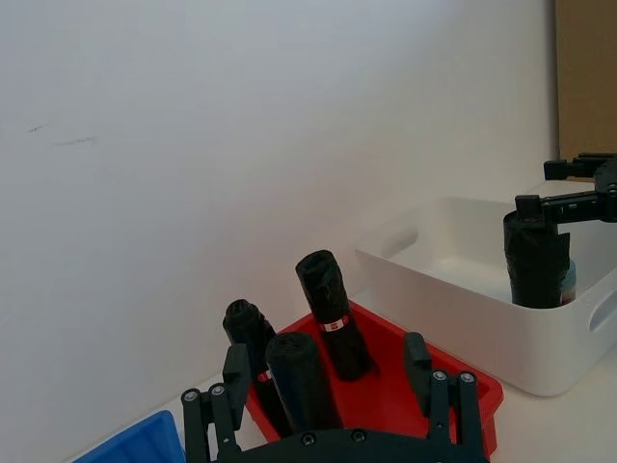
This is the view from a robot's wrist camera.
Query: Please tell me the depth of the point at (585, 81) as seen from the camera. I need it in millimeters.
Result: Looks like 728mm.
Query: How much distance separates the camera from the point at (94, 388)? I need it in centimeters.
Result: I'd say 46.5cm.
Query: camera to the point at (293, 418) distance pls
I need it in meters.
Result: The point at (293, 418) sits about 0.290m away.
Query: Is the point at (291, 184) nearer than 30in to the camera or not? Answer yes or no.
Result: Yes.
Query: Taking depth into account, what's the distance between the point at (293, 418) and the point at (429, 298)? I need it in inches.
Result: Roughly 8.4in in a straight line.
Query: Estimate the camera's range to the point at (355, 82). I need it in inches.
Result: The camera is 22.4in from the point at (355, 82).
